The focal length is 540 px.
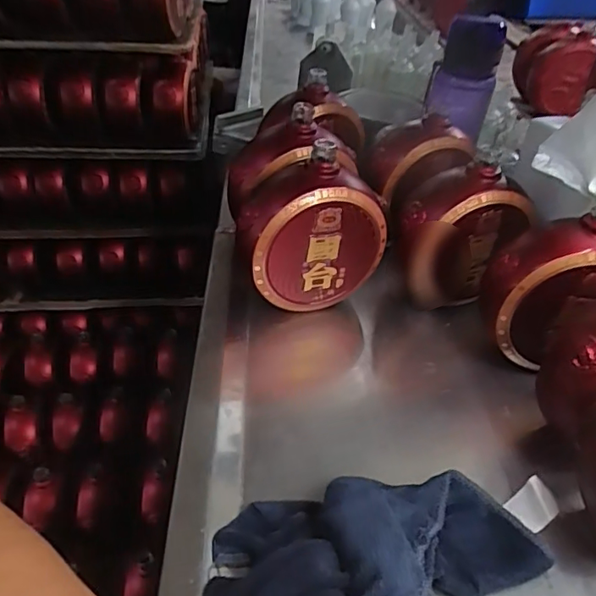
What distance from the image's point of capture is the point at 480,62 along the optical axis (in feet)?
2.08

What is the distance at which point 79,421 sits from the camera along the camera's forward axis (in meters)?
0.97

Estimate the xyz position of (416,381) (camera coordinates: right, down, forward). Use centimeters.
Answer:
(12.0, 8.5, 54.6)

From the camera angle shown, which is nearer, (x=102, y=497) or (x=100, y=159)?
(x=102, y=497)

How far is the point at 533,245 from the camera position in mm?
454

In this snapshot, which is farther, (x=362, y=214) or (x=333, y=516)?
(x=362, y=214)

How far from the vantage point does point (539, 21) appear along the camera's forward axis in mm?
448

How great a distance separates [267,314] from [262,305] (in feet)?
0.04

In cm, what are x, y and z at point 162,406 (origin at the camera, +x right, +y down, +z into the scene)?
(-24.8, 19.8, 98.4)

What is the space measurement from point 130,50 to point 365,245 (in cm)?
61.5

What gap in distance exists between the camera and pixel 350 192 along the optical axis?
1.511 feet

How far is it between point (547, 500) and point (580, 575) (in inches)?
1.83

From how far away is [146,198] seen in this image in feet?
3.44

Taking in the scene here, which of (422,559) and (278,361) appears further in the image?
(278,361)

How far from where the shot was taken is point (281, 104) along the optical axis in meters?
0.64

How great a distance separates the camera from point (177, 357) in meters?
1.10

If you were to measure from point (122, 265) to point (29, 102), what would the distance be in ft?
1.16

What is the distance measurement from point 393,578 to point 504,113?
0.72 meters

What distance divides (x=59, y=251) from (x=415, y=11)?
1439 mm

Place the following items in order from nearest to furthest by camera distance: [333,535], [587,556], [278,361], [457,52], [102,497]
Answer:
[333,535] → [587,556] → [278,361] → [457,52] → [102,497]

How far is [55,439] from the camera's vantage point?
971 mm

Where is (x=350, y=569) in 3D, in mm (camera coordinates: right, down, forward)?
(27, 138, 273)

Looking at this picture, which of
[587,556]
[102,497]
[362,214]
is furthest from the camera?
[102,497]
